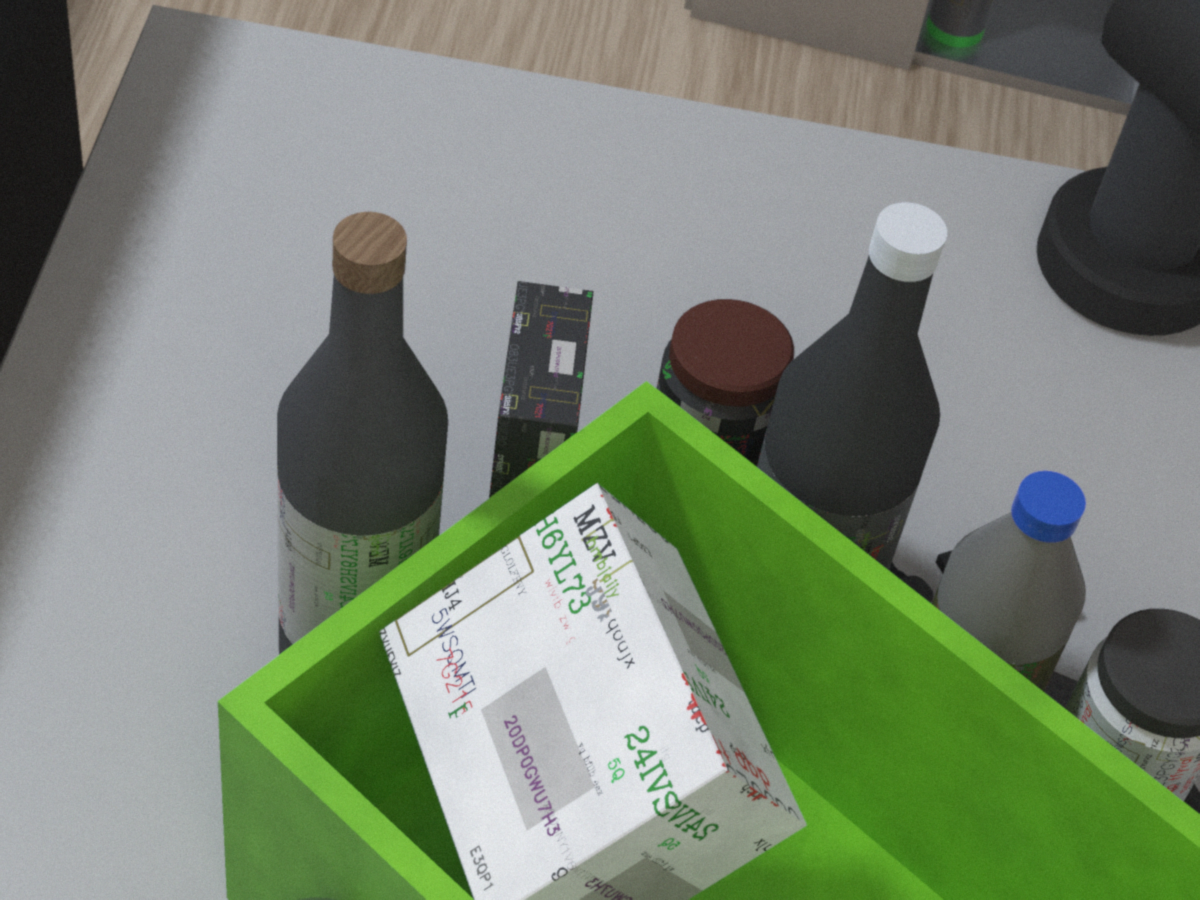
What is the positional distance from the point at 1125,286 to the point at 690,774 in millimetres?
585

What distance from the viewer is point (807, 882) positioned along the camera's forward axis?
1.089m

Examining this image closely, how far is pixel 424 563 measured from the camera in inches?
38.49

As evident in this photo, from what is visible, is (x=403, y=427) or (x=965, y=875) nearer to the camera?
(x=403, y=427)

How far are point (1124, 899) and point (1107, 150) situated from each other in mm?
1633

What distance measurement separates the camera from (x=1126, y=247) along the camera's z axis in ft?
4.357

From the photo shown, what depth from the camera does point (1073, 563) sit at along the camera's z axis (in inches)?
40.01

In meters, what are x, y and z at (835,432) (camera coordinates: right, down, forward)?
(0.105, -0.008, 1.012)

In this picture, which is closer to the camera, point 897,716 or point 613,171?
point 897,716

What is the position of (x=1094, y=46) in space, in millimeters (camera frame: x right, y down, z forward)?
(563, -460, 2578)

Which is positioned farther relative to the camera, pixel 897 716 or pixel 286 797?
pixel 897 716

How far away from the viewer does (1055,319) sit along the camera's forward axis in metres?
1.349

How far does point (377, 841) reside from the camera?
2.923 feet

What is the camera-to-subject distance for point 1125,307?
132.8cm

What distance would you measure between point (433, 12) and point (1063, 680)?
5.022 feet

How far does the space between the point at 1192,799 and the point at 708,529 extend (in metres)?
0.291

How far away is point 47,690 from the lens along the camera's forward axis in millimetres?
1116

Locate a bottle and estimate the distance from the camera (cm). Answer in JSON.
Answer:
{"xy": [356, 439], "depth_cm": 97.1}
